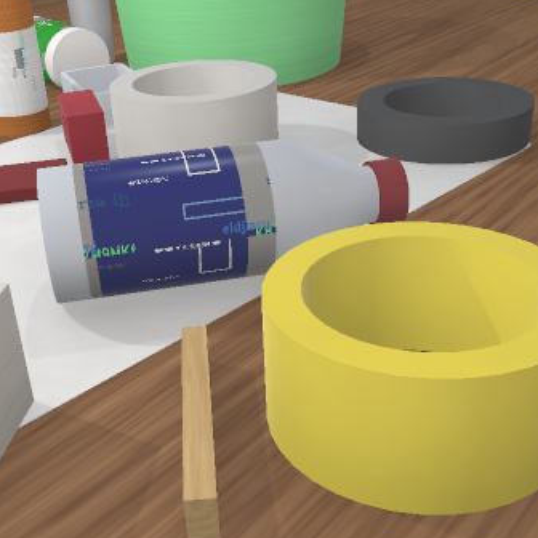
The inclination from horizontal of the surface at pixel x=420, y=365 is 0°.
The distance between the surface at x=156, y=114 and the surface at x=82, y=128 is 7 cm.
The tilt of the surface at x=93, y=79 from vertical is 0°.
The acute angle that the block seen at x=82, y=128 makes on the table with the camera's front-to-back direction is 17°.
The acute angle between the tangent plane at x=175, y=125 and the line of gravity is 0°.
